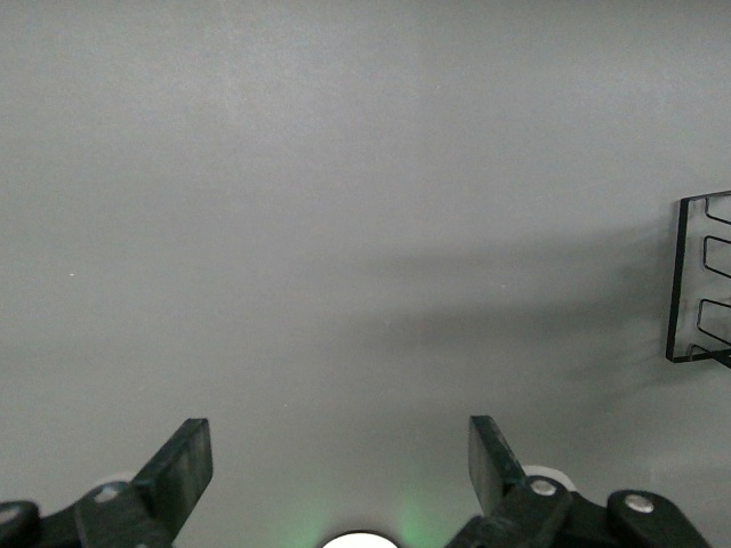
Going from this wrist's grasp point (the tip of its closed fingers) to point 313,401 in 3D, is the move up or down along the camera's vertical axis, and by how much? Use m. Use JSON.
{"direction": "down", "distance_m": 0.107}

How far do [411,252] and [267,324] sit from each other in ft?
0.681

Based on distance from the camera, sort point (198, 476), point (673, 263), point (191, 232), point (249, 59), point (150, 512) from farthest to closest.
point (673, 263) > point (191, 232) > point (249, 59) > point (198, 476) > point (150, 512)

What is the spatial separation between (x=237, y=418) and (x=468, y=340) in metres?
0.336

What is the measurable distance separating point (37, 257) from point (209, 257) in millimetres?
211

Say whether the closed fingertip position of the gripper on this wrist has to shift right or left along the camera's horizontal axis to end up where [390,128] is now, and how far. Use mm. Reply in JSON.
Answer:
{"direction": "right", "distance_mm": 35}

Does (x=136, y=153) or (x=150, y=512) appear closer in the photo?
(x=150, y=512)

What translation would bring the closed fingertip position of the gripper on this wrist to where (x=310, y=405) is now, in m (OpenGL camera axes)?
(-0.071, -0.113, -0.447)

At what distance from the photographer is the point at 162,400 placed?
1.971 feet

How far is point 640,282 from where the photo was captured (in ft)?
1.896

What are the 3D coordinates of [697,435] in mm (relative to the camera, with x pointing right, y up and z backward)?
(486, -232, -650)

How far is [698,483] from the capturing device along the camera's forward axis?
67.4 cm

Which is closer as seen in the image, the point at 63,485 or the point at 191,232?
the point at 191,232

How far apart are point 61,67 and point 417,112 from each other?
15.61 inches

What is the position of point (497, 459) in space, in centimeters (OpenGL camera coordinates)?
(3.5, -5.0, -12.1)

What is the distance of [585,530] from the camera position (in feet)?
0.327

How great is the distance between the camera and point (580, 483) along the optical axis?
2.184 ft

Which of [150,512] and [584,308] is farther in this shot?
[584,308]

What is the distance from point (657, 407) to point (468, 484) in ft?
0.967

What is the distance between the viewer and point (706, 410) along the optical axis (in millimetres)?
638

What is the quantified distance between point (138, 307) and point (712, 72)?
745mm

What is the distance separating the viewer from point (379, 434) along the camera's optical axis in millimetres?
628

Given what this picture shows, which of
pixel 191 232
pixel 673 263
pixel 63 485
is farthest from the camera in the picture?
pixel 63 485

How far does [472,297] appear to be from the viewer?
0.575 meters

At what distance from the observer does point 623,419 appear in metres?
0.637

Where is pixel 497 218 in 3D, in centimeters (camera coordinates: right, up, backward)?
(15.9, 7.5, -54.7)

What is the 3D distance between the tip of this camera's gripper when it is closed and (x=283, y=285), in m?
0.413
